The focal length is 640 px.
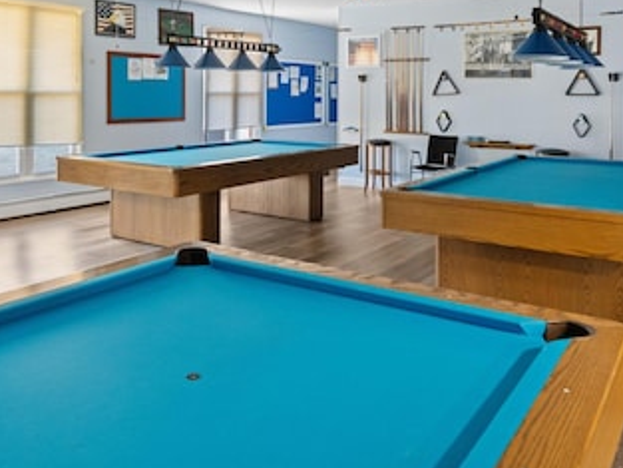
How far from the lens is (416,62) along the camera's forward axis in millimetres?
8580

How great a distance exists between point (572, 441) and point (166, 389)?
2.41 ft

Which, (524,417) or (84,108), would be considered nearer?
(524,417)

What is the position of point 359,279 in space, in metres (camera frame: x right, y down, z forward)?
(0.14, 0.13, 1.88)

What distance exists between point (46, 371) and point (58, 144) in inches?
267

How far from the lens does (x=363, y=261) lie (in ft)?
17.3

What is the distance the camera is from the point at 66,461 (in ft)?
3.41

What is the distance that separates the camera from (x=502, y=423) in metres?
1.10

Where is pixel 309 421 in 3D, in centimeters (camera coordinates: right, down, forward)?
(0, 32, 115)

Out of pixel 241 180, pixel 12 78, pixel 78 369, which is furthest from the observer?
pixel 12 78

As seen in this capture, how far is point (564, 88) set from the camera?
7453 mm

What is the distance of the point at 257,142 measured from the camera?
24.7 feet

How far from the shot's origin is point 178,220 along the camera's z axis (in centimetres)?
581

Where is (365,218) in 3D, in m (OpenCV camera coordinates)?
(0.61, -0.19, 7.11)

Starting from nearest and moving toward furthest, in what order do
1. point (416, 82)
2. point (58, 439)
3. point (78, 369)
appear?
point (58, 439)
point (78, 369)
point (416, 82)

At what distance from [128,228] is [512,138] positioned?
4745 mm

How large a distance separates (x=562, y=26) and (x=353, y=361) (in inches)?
144

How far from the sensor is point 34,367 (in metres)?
1.39

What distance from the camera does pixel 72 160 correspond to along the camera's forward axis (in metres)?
5.68

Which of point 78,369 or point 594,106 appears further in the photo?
point 594,106

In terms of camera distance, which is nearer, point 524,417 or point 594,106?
point 524,417

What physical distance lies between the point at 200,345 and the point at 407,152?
25.3 feet

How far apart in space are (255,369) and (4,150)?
6.89 metres
